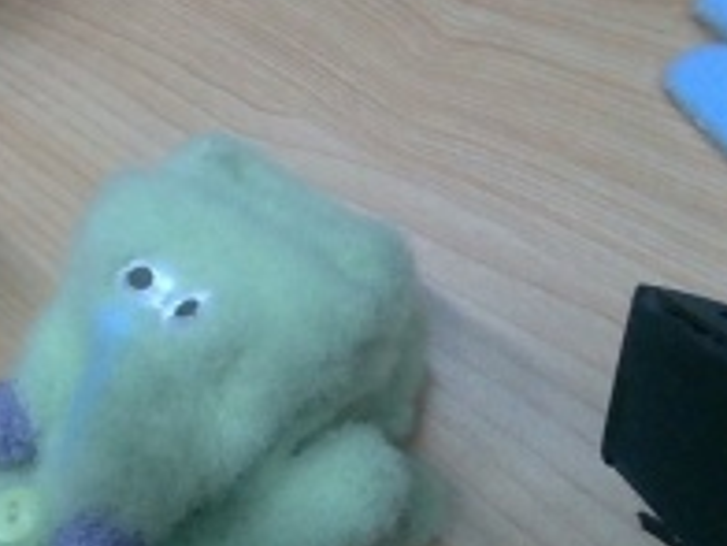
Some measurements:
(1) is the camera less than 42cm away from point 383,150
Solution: Yes.
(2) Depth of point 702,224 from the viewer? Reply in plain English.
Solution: Relative to the camera, point 702,224 sits at a depth of 19.5cm.
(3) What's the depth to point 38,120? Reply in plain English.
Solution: Point 38,120 appears at a camera distance of 24.2cm.
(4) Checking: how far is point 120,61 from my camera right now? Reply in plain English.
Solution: Point 120,61 sits 25.4cm from the camera.
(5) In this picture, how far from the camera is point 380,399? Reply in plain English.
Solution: Measured from the camera, point 380,399 is 15.5cm away.
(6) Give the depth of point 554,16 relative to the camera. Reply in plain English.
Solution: The depth of point 554,16 is 24.1cm.
